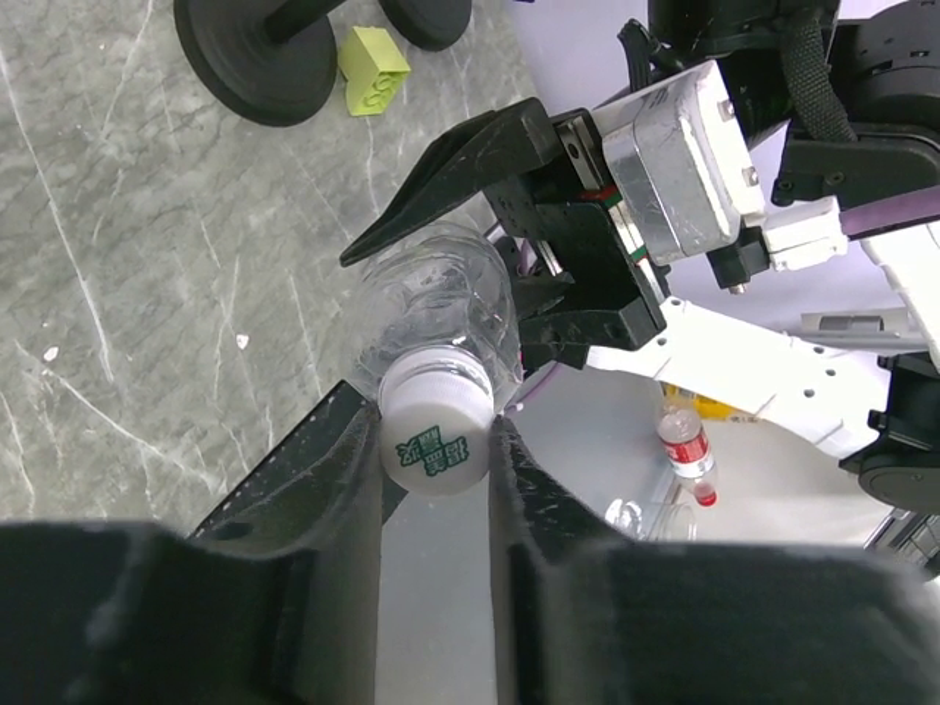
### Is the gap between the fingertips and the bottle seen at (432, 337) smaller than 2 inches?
Yep

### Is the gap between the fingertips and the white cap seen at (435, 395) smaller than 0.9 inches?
Yep

